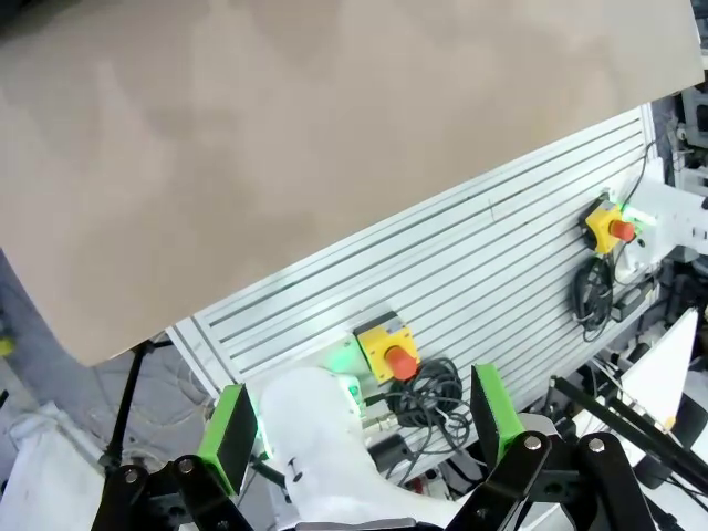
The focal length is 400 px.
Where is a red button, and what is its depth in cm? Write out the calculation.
Pixel: (404, 365)
Edges: (394, 346), (409, 377)
Apparent span = √((409 - 394)² + (377 - 346)²) = 34 px
Physical span ≈ 5.0 cm
Depth = focal length × physical span / apparent span = 400 × 5.0 / 34 = 58.8 cm
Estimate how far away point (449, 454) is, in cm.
77.2
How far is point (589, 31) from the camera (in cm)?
42.6
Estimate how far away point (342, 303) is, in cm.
59.7
